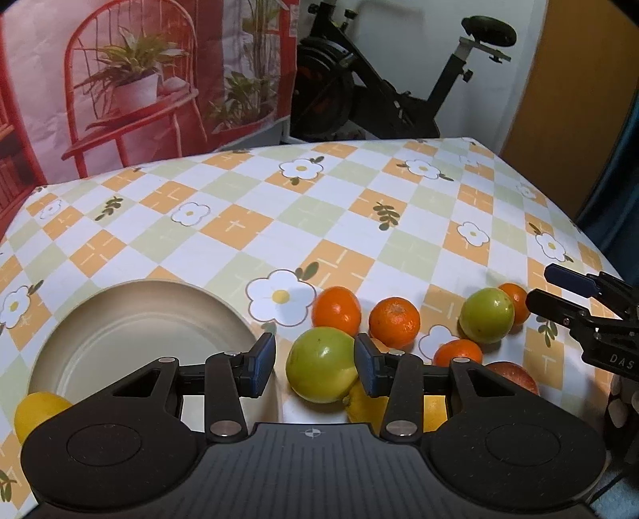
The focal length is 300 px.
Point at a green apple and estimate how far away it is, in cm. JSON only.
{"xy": [320, 363], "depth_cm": 15.2}
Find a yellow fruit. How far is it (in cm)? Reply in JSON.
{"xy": [362, 408], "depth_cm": 14.3}
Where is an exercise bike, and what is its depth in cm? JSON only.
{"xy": [327, 96], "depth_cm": 117.8}
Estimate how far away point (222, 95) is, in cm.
85.1
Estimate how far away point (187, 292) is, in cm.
20.6
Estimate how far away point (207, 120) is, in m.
0.860
